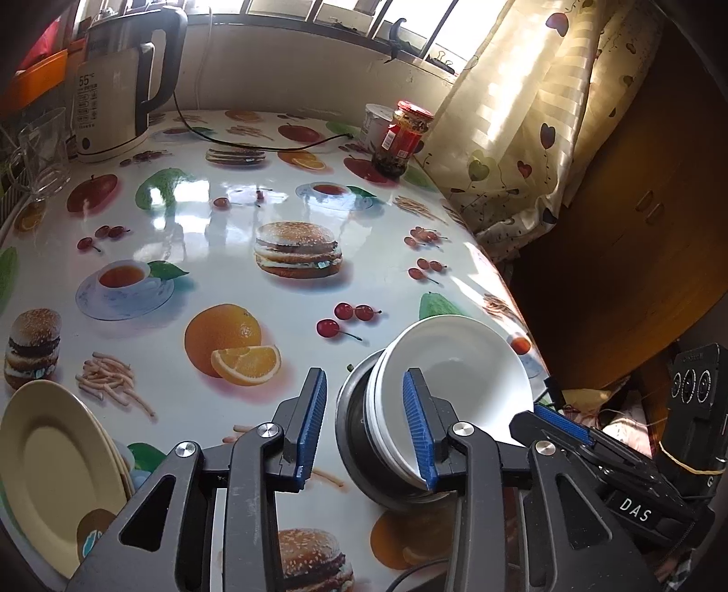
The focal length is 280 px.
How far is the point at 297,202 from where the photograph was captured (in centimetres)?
32.7

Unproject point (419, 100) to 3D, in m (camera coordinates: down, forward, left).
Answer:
(-0.521, 0.561, -0.146)

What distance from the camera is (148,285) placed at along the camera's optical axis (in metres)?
0.20

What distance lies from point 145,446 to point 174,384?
0.06 metres

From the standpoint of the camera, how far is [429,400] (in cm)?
9.7

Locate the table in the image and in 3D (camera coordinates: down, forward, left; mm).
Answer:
(227,227), at (-83, 265, 143)

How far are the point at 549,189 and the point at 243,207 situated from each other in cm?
66.9

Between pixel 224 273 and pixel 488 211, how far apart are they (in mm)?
617

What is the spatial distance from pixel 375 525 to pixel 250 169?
1.403ft

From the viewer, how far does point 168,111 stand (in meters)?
0.36

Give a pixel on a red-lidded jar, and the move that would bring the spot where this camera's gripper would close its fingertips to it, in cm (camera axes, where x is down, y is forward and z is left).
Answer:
(403, 136), offset (-31.2, 26.4, -6.8)

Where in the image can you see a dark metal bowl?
(364, 450)

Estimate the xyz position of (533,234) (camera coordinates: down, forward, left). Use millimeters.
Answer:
(-179, 594, -432)

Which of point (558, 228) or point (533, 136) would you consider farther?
point (558, 228)

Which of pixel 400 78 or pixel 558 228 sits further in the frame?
pixel 558 228

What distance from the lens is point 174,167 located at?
0.934ft

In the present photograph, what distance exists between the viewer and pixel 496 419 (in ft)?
0.54

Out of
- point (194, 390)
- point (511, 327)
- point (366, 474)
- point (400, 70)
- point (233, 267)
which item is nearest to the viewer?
point (366, 474)

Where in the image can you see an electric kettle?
(118, 77)

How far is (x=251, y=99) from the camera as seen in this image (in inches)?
17.62

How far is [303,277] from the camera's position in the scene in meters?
0.27
